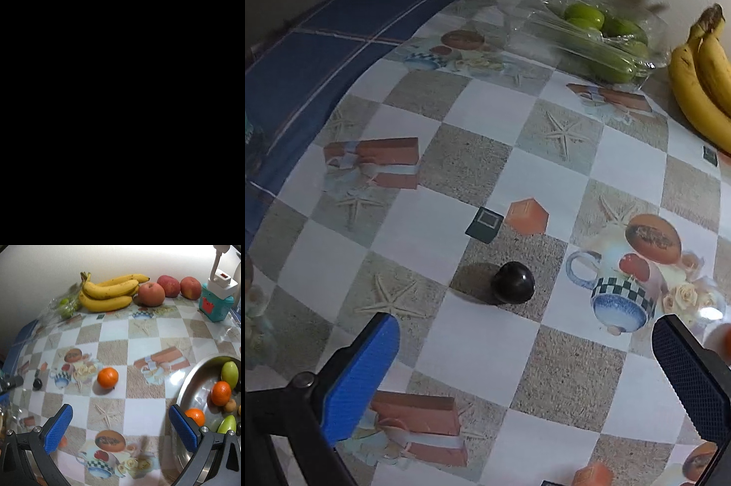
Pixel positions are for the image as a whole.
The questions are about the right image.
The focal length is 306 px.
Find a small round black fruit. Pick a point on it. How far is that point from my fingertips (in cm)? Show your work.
Where the fingertips would meet: at (522, 304), depth ≈ 13.1 cm
Small round black fruit: at (512, 281), depth ≈ 18.5 cm
Ahead = object depth - fingertip depth = 18.5 - 13.1 = 5.4 cm
Right of the fingertips ≈ -0.7 cm
Down from the fingertips ≈ 0.0 cm
Straight-line distance = sqrt(ahead^2 + right^2 + down^2) = sqrt(5.4^2 + (-0.7)^2 + 0.0^2) = 5.4 cm
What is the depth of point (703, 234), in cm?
23.7
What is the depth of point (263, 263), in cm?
18.3
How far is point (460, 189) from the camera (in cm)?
22.7
